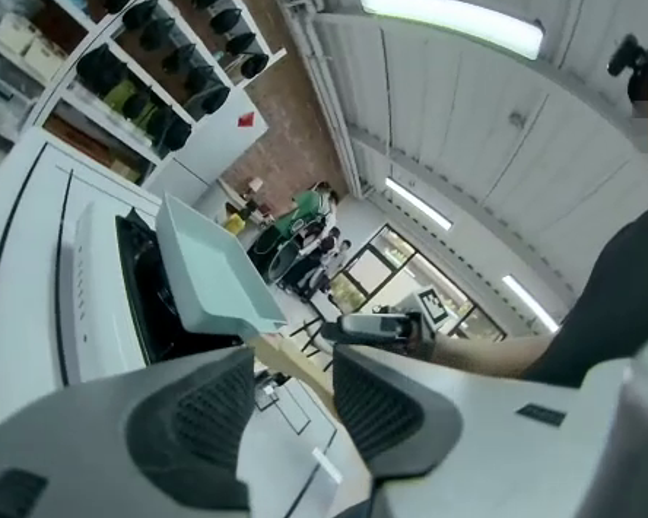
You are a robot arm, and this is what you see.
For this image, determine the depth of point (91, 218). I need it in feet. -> It's about 0.5 feet away.
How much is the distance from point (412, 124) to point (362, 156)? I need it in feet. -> Around 5.1 feet.
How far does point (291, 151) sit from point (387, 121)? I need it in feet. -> About 4.7 feet.
